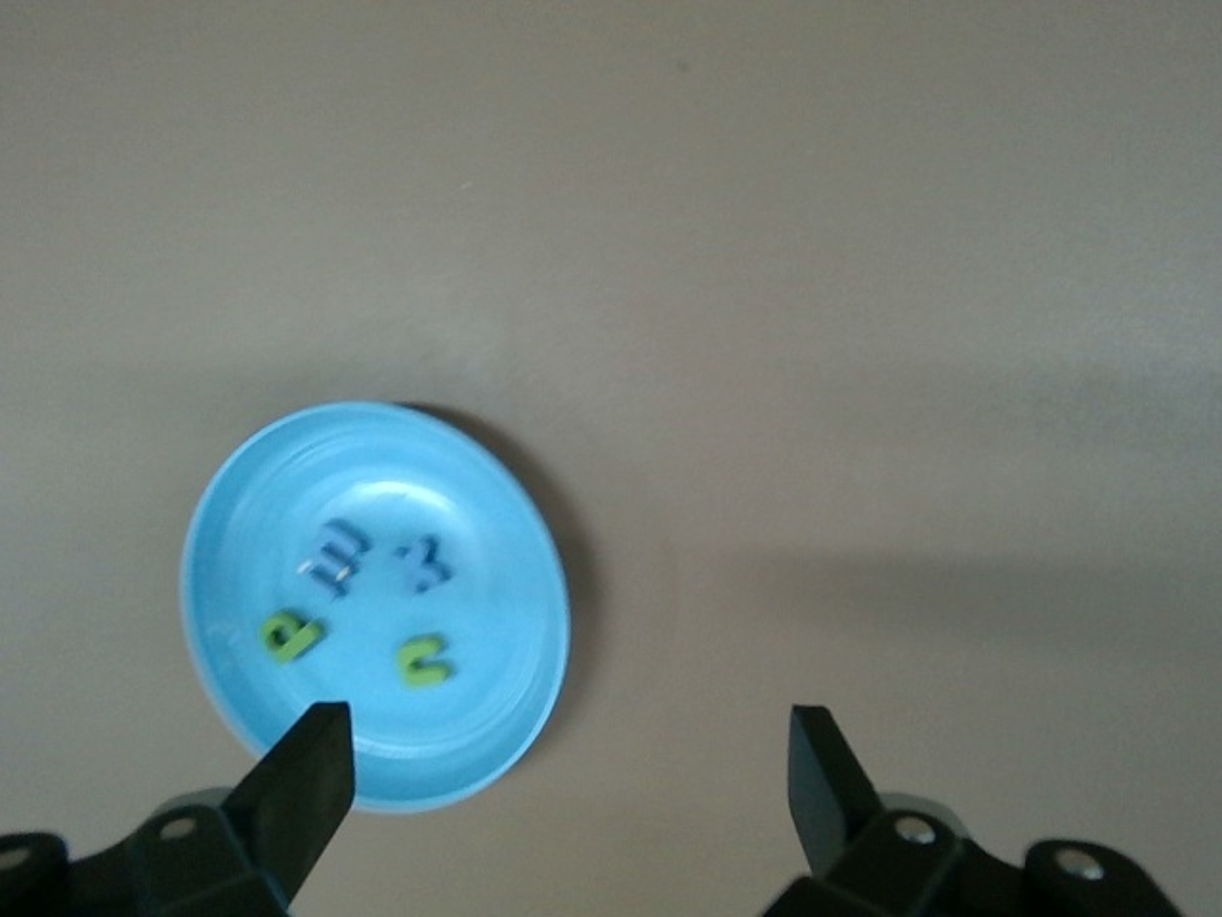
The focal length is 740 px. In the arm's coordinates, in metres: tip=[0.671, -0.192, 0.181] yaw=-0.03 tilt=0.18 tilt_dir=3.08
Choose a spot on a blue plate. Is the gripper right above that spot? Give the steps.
Blue plate: pixel (371, 564)
Spot straight below the gripper: (666, 565)
Gap right in the picture ≈ -0.148 m
Gap up in the picture ≈ -0.001 m
Picture right, in the arm's axes = (cos(yaw), sin(yaw)) = (cos(-0.03), sin(-0.03)) = (1.000, -0.030)
Picture up, in the arm's axes = (-sin(yaw), cos(yaw)) = (0.030, 1.000)
Move = gap right * picture right + gap up * picture up = -0.148 * (1.000, -0.030) + (-0.001) * (0.030, 1.000) = (-0.148, 0.003) m
Target = tip + move = (0.671, -0.192) + (-0.148, 0.003) = (0.523, -0.189) m
Length of the move = sqrt((-0.148)^2 + 0.003^2) = 0.148 m
Lined up (within 0.02 m)? 0.148 >= 0.02, so no
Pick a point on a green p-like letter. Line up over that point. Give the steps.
Green p-like letter: pixel (287, 635)
Spot straight below the gripper: (666, 565)
Gap right in the picture ≈ -0.199 m
Gap up in the picture ≈ -0.040 m
Picture right, in the arm's axes = (cos(yaw), sin(yaw)) = (cos(-0.03), sin(-0.03)) = (1.000, -0.030)
Picture up, in the arm's axes = (-sin(yaw), cos(yaw)) = (0.030, 1.000)
Move = gap right * picture right + gap up * picture up = -0.199 * (1.000, -0.030) + (-0.040) * (0.030, 1.000) = (-0.200, -0.034) m
Target = tip + move = (0.671, -0.192) + (-0.200, -0.034) = (0.471, -0.226) m
Length of the move = sqrt((-0.200)^2 + (-0.034)^2) = 0.203 m
Lined up before moving (within 0.02 m)? 0.203 >= 0.02, so no
